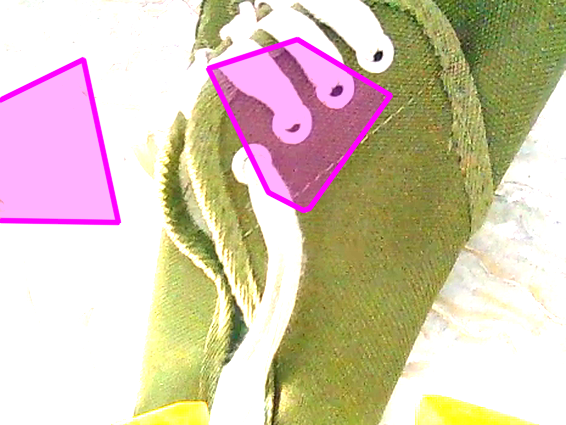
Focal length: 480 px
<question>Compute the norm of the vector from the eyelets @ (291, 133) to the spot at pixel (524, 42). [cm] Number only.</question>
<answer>5.4</answer>
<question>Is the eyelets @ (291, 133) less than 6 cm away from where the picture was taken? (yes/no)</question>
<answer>No</answer>
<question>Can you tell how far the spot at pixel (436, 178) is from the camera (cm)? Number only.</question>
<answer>10.2</answer>
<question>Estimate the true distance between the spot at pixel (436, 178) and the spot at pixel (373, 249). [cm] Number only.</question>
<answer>2.1</answer>
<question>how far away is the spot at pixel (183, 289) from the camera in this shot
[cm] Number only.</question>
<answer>13.7</answer>
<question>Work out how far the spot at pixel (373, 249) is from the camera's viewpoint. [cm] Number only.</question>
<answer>10.1</answer>
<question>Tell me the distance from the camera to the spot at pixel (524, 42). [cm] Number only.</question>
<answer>10.1</answer>
